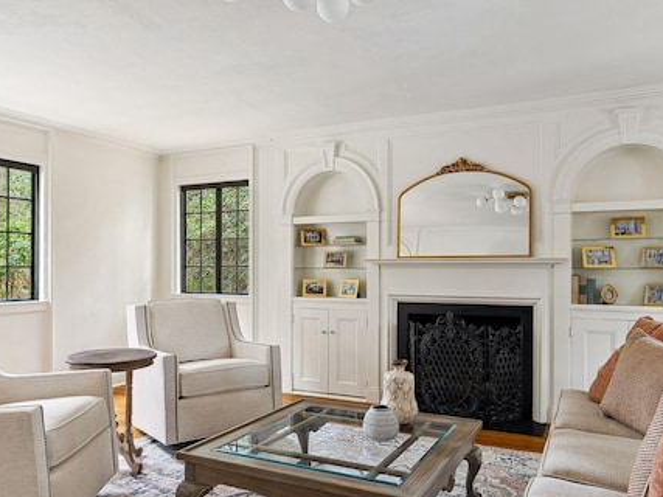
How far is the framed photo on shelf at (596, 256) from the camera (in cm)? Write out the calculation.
Endpoints: (581, 256), (615, 256)
Physical size ≈ 25.5 cm
Size in pixels = 615 − 581 = 34 px
Focal length ≈ 540 px
Depth = focal length × physical size ÷ size in pixels = 540 × 25.5 ÷ 34 = 405.0 cm
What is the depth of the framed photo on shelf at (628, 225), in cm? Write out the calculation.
Endpoints: (609, 227), (646, 226)
Physical size ≈ 27.4 cm
Size in pixels = √((646 − 609)² + (227 − 226)²) = 37 px
Depth = focal length × physical size ÷ size in pixels = 540 × 27.4 ÷ 37 = 399.9 cm
